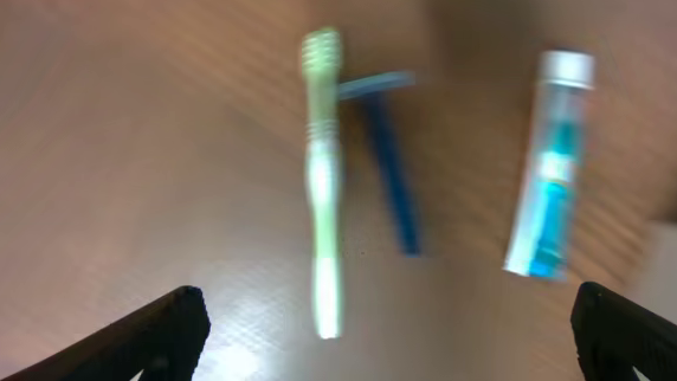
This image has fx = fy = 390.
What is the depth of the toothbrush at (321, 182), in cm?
24.9
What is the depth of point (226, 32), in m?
0.246
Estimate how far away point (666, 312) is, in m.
0.224
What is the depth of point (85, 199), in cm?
23.0
